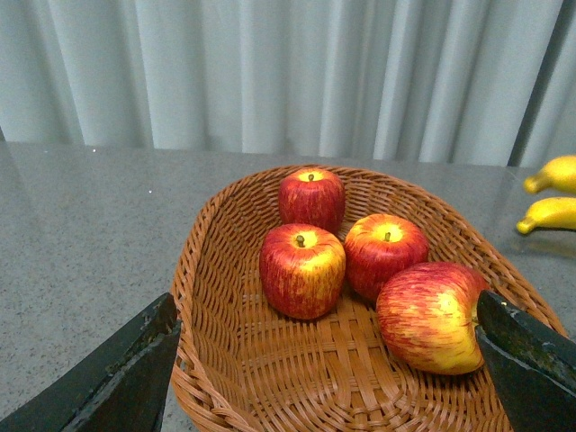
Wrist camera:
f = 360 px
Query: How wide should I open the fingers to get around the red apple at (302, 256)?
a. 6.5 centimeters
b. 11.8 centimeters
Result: a. 6.5 centimeters
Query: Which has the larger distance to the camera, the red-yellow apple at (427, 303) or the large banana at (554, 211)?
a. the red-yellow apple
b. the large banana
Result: b. the large banana
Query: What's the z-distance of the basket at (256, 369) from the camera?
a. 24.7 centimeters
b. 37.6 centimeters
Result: a. 24.7 centimeters
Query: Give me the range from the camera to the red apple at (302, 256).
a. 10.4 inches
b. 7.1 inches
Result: a. 10.4 inches
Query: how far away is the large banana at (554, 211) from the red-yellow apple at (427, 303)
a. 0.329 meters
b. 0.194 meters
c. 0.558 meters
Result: a. 0.329 meters
